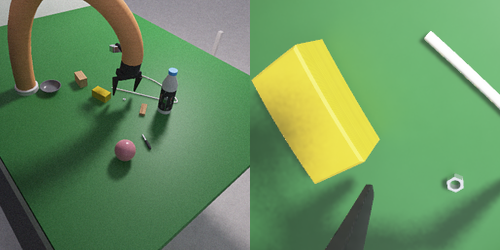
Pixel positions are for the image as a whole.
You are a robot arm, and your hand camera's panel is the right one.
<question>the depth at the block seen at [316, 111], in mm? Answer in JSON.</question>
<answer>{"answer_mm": 148}</answer>
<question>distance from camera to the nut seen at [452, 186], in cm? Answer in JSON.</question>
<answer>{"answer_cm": 17.4}</answer>
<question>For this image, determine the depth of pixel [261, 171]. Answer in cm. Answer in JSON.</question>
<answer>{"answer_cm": 22.1}</answer>
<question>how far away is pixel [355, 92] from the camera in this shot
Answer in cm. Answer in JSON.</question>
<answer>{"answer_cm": 17.3}</answer>
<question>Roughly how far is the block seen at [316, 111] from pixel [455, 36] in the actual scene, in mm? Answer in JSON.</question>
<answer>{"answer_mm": 82}</answer>
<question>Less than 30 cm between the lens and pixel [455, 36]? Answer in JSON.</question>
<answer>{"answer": true}</answer>
